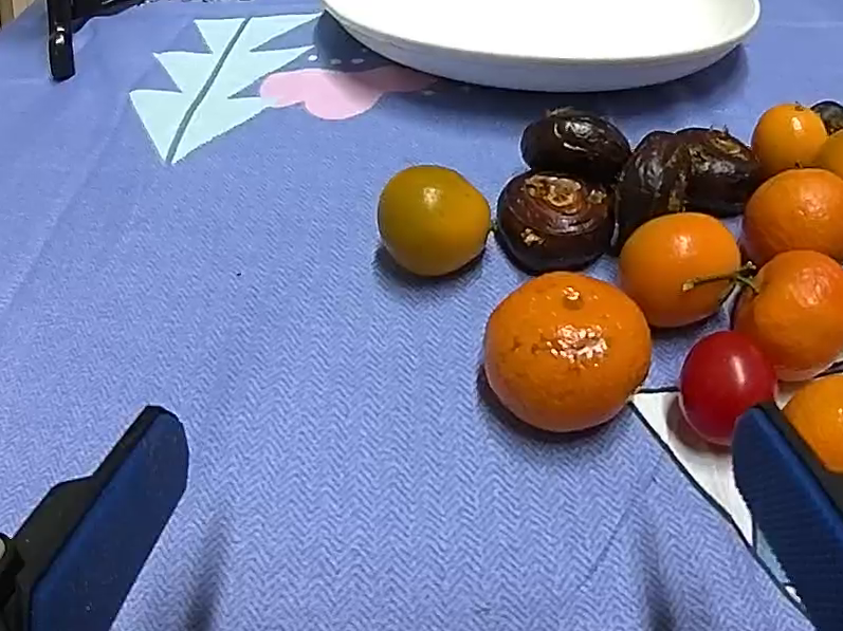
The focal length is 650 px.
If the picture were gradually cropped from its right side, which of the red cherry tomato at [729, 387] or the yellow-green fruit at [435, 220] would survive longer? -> The yellow-green fruit
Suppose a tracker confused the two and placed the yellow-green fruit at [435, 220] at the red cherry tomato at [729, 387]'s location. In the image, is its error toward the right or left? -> Right
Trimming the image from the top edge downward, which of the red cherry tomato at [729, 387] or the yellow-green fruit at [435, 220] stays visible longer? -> The red cherry tomato
